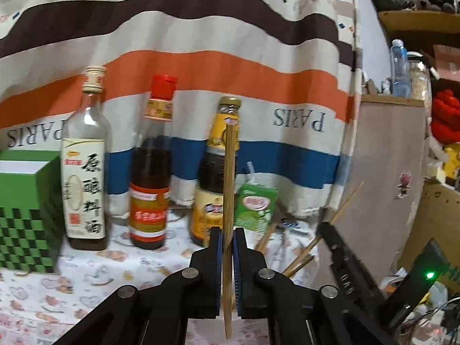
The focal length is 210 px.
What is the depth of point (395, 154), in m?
0.296
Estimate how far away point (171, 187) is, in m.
0.343
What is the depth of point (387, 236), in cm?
30.1
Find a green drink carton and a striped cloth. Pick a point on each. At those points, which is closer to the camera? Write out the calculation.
Green drink carton: pixel (256, 203), depth ≈ 36.2 cm
Striped cloth: pixel (267, 31), depth ≈ 29.4 cm
Depths: 29.4 < 36.2
Closer to the camera: striped cloth
